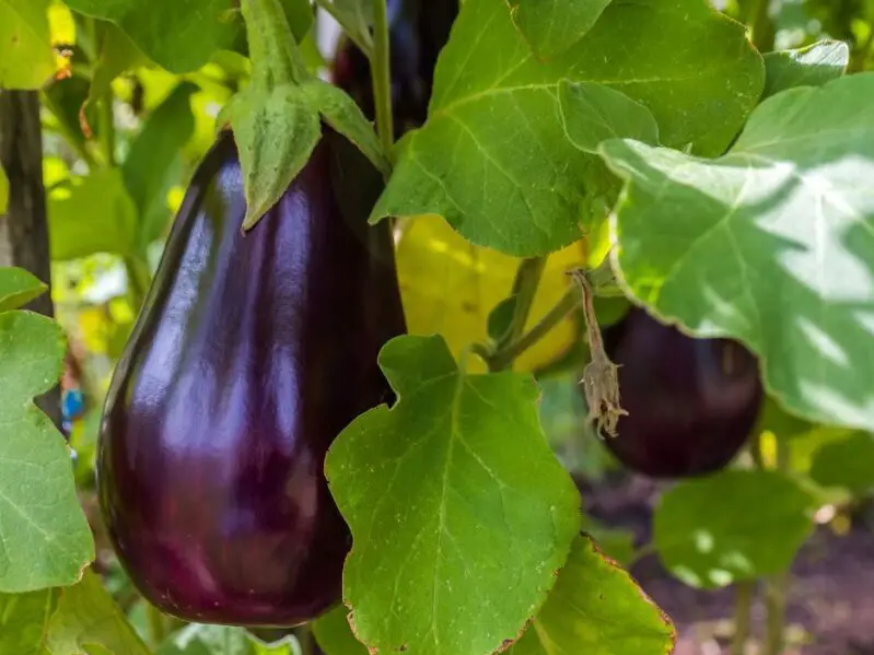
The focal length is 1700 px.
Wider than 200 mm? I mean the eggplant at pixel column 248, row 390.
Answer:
No.
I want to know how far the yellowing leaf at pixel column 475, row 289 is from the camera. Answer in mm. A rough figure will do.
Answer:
665
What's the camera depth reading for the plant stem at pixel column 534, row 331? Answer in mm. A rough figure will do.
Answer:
570
